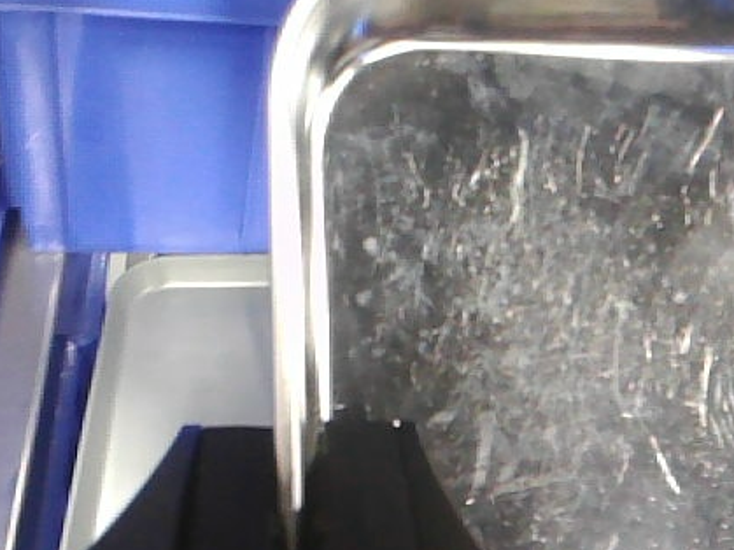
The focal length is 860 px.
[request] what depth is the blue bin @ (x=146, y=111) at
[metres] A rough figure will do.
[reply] ~0.39 m
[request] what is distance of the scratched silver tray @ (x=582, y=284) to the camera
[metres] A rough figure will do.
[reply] ~0.18 m
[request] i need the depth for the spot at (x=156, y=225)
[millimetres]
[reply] ~439 mm
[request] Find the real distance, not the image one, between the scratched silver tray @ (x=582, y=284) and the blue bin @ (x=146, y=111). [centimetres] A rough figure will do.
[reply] ~27 cm
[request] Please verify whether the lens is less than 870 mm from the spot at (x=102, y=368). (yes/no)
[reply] yes
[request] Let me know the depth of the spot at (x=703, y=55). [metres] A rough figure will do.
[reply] ~0.18 m
